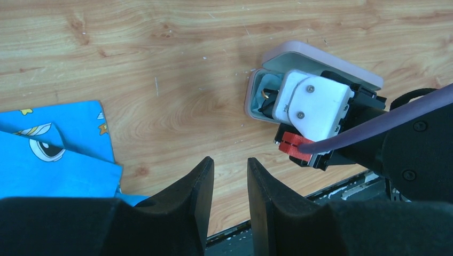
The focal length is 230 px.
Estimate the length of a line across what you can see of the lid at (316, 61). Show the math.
Actual span ≈ 13.5 cm
Opposite edges: (266, 52), (370, 72)
Span in pixels = √((370 - 266)² + (72 - 52)²) = 106 px
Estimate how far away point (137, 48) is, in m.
0.266
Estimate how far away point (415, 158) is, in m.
0.126
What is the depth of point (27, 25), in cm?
22.8
